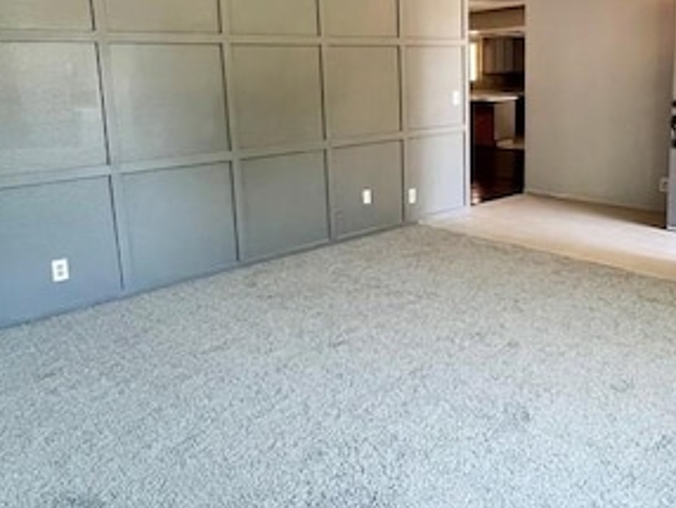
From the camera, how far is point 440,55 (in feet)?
17.3

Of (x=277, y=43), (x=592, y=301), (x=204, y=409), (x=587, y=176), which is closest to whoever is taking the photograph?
(x=204, y=409)

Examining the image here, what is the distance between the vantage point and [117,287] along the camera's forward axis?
3950mm

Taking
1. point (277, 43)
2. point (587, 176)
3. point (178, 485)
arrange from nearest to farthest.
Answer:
point (178, 485) → point (277, 43) → point (587, 176)

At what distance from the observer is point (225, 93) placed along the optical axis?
4.11m

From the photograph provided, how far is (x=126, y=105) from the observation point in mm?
3745

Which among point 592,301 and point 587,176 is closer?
point 592,301

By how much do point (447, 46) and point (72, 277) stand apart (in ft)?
11.9

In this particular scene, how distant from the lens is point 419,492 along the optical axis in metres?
2.02

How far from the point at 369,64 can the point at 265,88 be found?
101 centimetres

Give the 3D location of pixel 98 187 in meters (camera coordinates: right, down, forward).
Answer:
(-1.41, -0.43, 3.75)

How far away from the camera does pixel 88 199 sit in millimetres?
3737

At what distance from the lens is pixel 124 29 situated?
362 centimetres

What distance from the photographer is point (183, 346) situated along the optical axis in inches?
127

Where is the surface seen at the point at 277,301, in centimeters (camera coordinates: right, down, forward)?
(-34, 25, 376)

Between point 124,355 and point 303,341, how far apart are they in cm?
87

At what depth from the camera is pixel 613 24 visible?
532 centimetres

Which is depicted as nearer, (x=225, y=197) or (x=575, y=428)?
(x=575, y=428)

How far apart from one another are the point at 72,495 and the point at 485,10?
9013 mm

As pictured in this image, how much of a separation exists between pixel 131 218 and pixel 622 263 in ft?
10.8

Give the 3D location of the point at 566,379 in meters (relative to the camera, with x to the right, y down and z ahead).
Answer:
(1.01, 0.53, 2.61)

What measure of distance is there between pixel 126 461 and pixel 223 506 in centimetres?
47

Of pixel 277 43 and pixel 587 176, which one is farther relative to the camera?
pixel 587 176
